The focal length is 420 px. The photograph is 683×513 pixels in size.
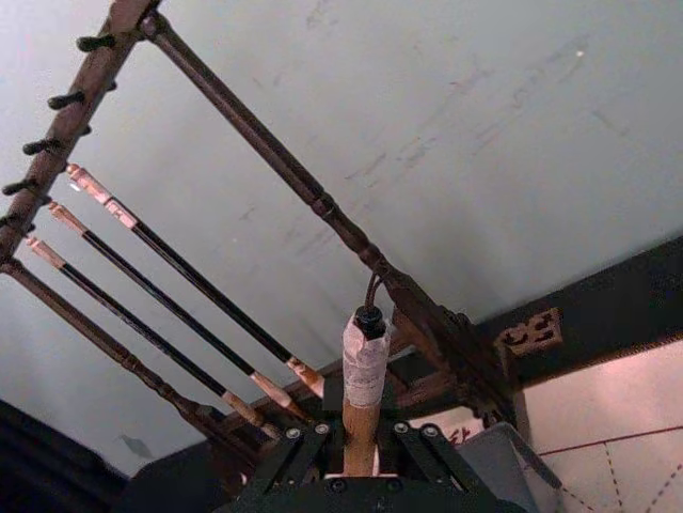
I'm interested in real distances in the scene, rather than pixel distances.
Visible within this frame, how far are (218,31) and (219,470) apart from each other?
0.365 meters

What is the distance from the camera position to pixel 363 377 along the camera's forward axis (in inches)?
5.43

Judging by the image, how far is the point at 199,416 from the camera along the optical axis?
1.243 ft

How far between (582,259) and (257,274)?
0.988 ft

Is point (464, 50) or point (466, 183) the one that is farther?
point (466, 183)

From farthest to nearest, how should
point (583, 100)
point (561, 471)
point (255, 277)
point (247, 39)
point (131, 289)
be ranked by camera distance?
point (131, 289), point (255, 277), point (247, 39), point (583, 100), point (561, 471)

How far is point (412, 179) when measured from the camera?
336mm

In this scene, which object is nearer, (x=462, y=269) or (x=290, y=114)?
(x=290, y=114)

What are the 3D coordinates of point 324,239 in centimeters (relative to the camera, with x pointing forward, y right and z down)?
(39.4, -1.3, -1.6)

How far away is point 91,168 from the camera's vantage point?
1.360 ft

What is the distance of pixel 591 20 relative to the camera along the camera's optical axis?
0.816ft

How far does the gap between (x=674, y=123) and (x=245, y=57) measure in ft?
0.971

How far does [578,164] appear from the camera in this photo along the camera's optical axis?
0.976 feet

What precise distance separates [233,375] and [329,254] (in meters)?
0.264

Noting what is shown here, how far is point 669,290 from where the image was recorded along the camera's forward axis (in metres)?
0.279

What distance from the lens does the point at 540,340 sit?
32.4 centimetres

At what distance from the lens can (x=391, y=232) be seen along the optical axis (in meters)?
0.371

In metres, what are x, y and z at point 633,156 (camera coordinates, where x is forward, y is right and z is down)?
(0.286, 0.202, -0.069)

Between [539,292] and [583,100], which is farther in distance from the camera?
[539,292]

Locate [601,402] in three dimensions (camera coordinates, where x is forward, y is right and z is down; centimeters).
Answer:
(25.6, 16.1, 8.9)

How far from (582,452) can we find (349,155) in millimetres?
255

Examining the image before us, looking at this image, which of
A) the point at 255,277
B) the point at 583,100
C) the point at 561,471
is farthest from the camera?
the point at 255,277

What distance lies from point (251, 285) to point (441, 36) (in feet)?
0.985
